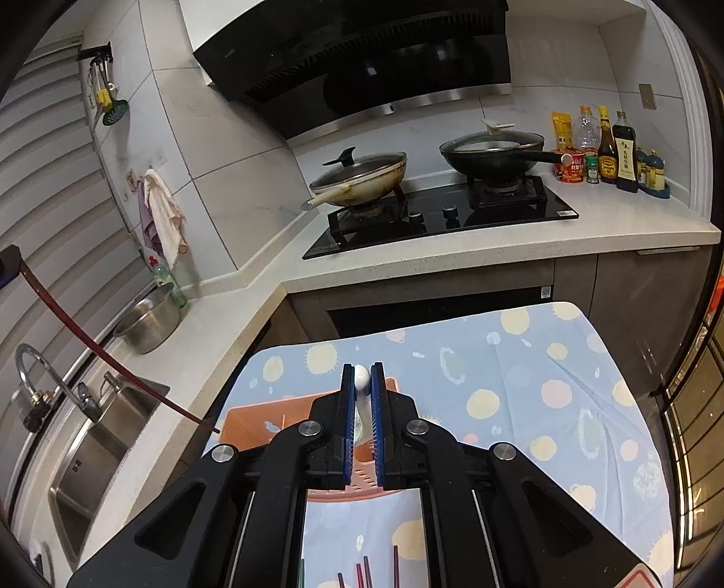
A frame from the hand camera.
what is distance of the spot at pixel x=422, y=182 to the camera
A. 68.1cm
B. 100.2cm
=> B
Find which of the spot at pixel x=346, y=505 and the spot at pixel x=426, y=208 lies farther from the camera.
A. the spot at pixel x=426, y=208
B. the spot at pixel x=346, y=505
=> A
Tell me the distance between the camera and the spot at pixel x=136, y=315.
A. 73.9cm
B. 34.7cm
=> A
How far does the spot at pixel x=510, y=378 sit from the spot at pixel x=422, y=182?
A. 242.0cm
B. 87.0cm
C. 145.1cm
=> B
What's the distance from my viewpoint to the spot at pixel x=459, y=128?
A. 381.8cm
B. 179.9cm
C. 84.8cm
=> C
Compute the depth of the spot at pixel x=218, y=124 in camera coordinates.
A. 66.4cm
B. 106.3cm
=> A
How far is it from the spot at pixel x=346, y=505 over to the spot at pixel x=136, y=315?
A. 148.0cm
B. 91.9cm
=> B
